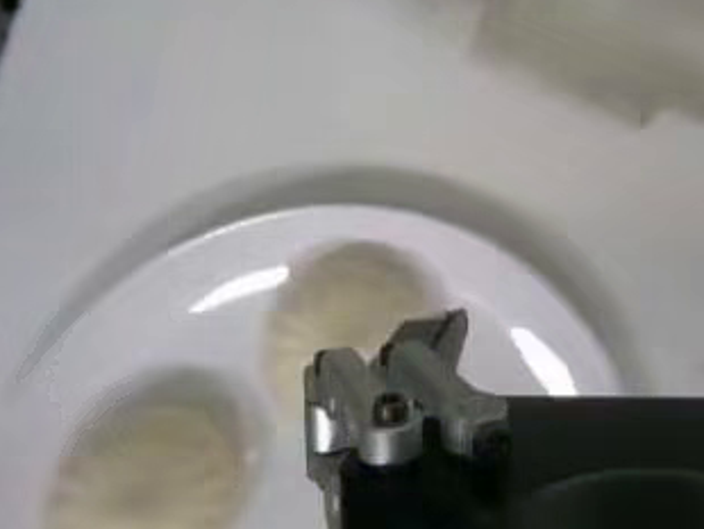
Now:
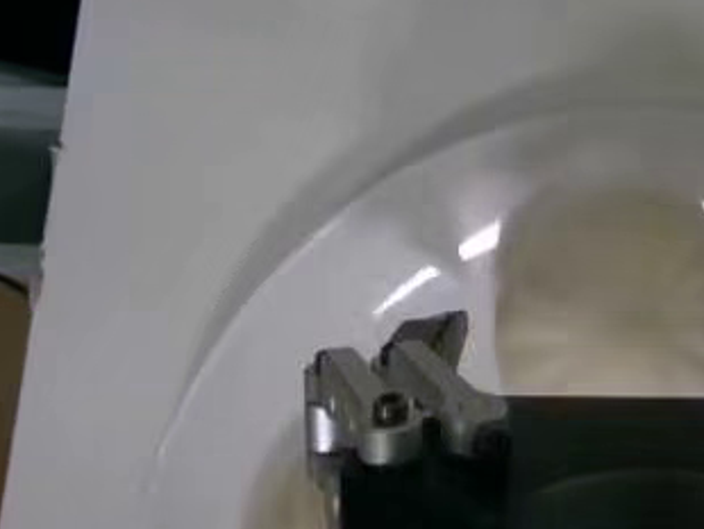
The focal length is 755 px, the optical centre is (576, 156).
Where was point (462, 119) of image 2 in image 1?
[271, 194]
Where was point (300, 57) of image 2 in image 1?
[161, 137]
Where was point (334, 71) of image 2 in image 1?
[185, 150]
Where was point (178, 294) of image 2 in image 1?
[41, 292]
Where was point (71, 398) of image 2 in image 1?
out of view
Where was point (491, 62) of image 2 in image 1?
[297, 159]
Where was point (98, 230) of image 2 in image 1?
out of view
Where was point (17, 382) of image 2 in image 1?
out of view
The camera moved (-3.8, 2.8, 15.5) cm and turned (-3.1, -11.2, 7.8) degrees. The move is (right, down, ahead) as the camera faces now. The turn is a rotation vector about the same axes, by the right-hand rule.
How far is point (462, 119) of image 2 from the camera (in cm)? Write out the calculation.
Match in image 1: (271, 194)
Lens distortion: small
Without the rotation = (271, 194) rotated by (3.1, 11.2, -7.8) degrees = (437, 181)
Parallax in y = 181 − 119 = 62 px
Pixels from centre = 181 − 156 = 25 px
Depth = (focal length × move down − pixels from centre × move ahead) / parallax = (755 × 2.8 − 25 × 15.5) / 62 = (2114 − 387.5) / 62 = 1726.5 / 62 = 27.8 cm
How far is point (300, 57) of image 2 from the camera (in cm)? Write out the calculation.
Match in image 1: (161, 137)
Lens distortion: small
Without the rotation = (161, 137) rotated by (3.1, 11.2, -7.8) degrees = (334, 142)
Parallax in y = 142 − 57 = 85 px
Pixels from centre = 142 − 156 = -14 px
Depth = (focal length × move down − pixels from centre × move ahead) / parallax = (755 × 2.8 − (-14) × 15.5) / 85 = (2114 − (-217)) / 85 = 2331 / 85 = 27.4 cm
